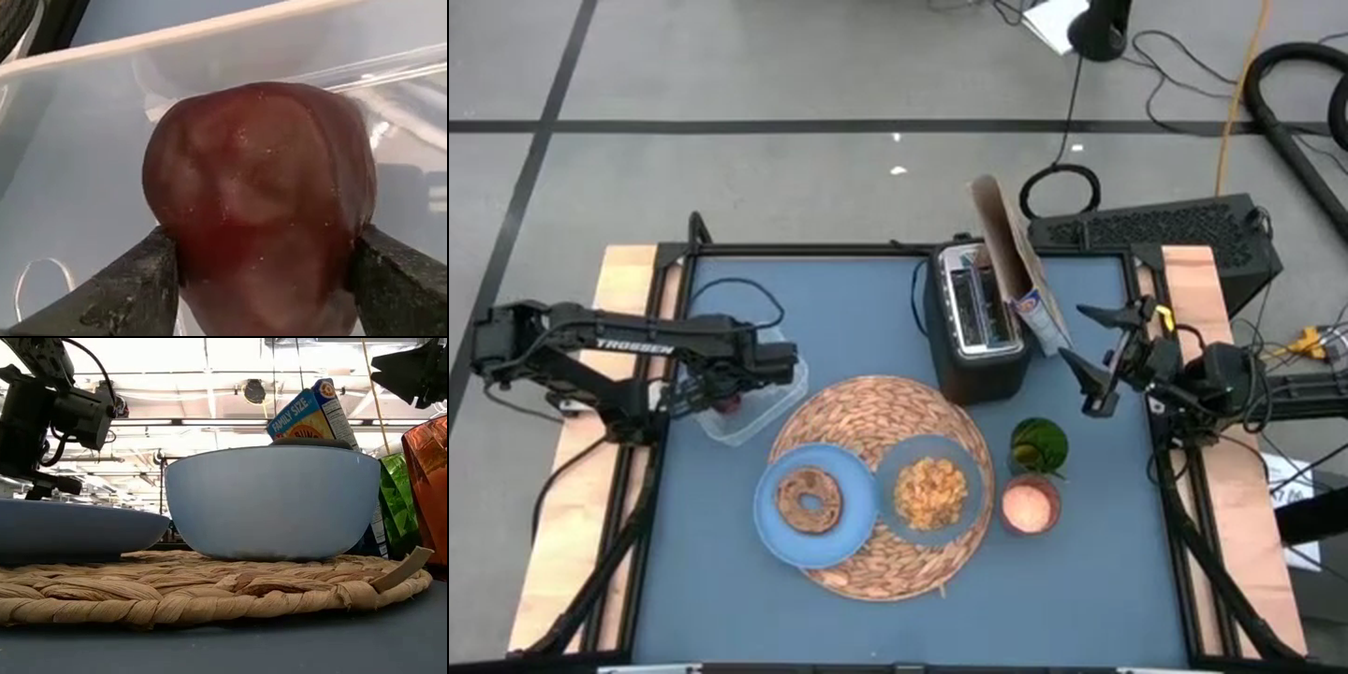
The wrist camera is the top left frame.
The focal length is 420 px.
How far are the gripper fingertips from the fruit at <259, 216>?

0.027 m.

